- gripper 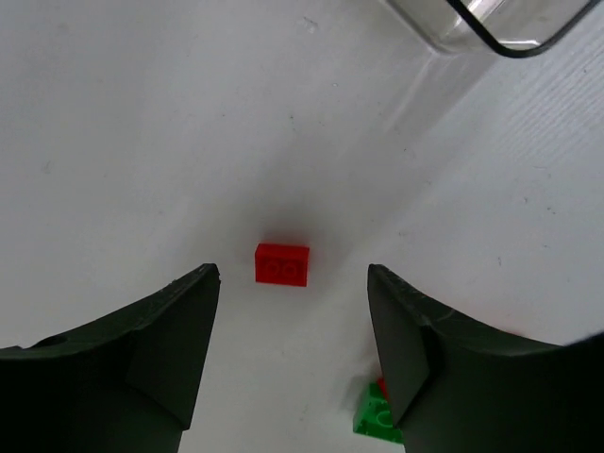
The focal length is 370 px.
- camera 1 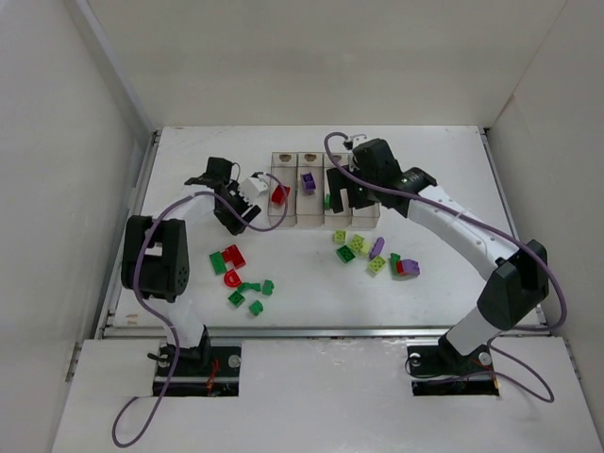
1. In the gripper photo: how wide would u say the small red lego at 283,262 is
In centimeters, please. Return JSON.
{"answer_cm": 2.4}
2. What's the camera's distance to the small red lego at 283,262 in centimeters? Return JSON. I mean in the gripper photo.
{"answer_cm": 16.5}
